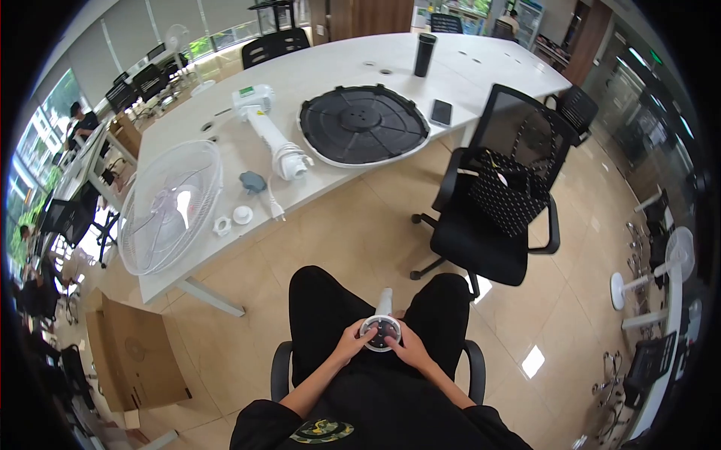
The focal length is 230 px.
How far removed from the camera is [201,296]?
988 mm

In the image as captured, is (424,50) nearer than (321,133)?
No

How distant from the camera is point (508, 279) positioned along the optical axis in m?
0.824

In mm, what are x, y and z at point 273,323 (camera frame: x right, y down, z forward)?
(-475, 515, 1123)

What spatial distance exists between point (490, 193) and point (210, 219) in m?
0.986

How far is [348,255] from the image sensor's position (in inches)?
51.97

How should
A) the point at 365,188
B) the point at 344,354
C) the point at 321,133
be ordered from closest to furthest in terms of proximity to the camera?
the point at 344,354 → the point at 321,133 → the point at 365,188

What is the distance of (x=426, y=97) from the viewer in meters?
0.799

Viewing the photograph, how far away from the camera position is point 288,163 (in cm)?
53.8

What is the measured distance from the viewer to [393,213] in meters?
1.410

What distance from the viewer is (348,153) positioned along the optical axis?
604 mm

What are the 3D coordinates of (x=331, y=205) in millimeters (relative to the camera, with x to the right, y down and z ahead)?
(-174, -146, 1381)

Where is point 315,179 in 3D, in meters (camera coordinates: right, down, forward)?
(-0.119, -0.134, 0.593)

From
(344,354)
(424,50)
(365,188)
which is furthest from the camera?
(365,188)

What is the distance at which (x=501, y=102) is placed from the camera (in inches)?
29.10

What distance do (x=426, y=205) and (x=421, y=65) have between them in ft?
2.842

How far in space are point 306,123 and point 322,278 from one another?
485 millimetres

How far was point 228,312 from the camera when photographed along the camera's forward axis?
113.5cm

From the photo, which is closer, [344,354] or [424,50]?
[344,354]

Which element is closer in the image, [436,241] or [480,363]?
[480,363]

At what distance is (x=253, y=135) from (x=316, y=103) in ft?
0.801

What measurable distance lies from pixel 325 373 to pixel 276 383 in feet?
0.504

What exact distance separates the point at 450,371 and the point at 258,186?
727 mm
